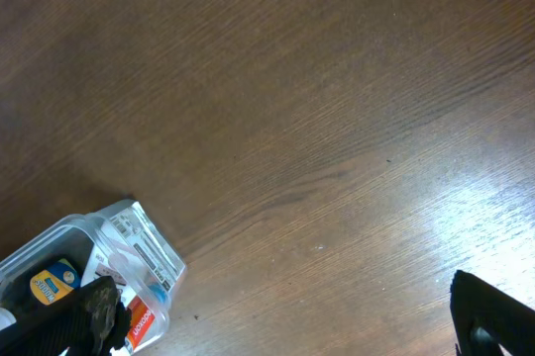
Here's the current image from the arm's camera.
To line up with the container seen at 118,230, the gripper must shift left.
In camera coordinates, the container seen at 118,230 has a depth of thirty centimetres.
